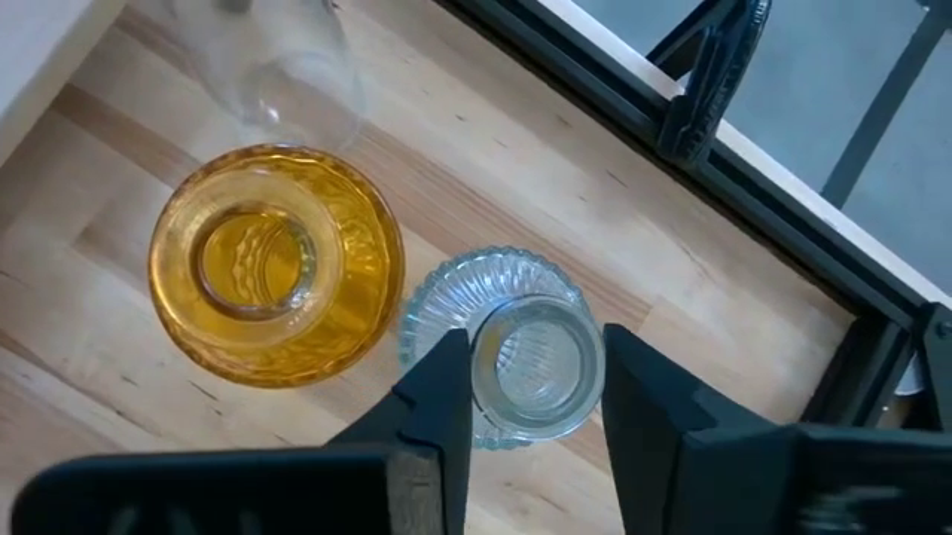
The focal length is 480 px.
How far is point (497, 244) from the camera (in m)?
0.232
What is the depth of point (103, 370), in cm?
20.1
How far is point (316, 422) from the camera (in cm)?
21.4
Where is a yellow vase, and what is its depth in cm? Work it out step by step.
Pixel: (275, 254)
Edges: (152, 245), (400, 287)
Apparent span = sqrt((400 - 152)**2 + (287 - 245)**2) = 252 px
Actual span ~ 6.7 cm
Depth = focal length * actual span / apparent span = 480 * 6.7 / 252 = 12.8 cm
